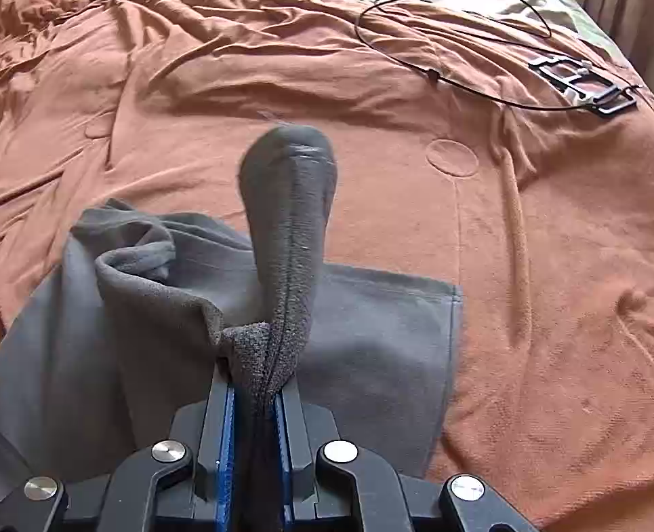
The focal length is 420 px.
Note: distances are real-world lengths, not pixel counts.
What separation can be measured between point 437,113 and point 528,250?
7.69 inches

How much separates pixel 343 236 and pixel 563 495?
0.273 metres

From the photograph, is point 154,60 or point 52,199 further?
point 154,60

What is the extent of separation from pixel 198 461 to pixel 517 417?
0.262 meters

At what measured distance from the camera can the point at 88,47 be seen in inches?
21.85

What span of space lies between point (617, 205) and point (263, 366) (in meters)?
0.474

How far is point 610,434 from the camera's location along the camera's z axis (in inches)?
10.46

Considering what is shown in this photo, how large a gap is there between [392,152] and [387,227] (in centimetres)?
10.2

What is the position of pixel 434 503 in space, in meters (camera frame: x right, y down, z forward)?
(0.023, 0.046, 0.076)

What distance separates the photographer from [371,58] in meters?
0.500

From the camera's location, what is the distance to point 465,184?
427 millimetres

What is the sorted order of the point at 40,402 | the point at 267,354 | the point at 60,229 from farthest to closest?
the point at 60,229
the point at 40,402
the point at 267,354

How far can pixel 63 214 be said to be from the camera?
0.356 meters

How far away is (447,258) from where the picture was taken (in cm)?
37.1

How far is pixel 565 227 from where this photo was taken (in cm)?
40.3

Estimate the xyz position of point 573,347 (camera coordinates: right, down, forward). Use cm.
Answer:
(20.8, 6.5, 31.6)

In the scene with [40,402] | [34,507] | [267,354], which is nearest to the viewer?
[34,507]

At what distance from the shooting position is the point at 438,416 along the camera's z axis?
224mm

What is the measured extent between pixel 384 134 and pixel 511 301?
224 millimetres

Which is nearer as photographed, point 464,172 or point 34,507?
point 34,507

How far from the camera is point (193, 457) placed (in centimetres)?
8.1

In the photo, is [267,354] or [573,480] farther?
[573,480]

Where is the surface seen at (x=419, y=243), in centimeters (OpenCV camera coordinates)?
(8.1, -1.9, 37.7)
